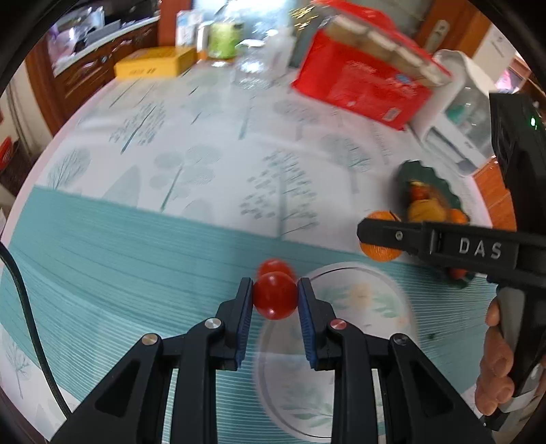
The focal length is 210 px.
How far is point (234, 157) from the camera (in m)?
0.247
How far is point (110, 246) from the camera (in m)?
0.168
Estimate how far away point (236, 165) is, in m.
0.242
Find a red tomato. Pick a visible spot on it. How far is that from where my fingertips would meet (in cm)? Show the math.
Where the fingertips would meet: at (271, 286), depth ≈ 13.1 cm
Red tomato: at (275, 290), depth ≈ 11.2 cm
Ahead = object depth - fingertip depth = 11.2 - 13.1 = -1.9 cm
Right of the fingertips ≈ 0.2 cm
Down from the fingertips ≈ -0.2 cm
Straight-line distance = √(ahead² + right² + down²) = √((-1.9)² + 0.2² + (-0.2)²) = 1.9 cm
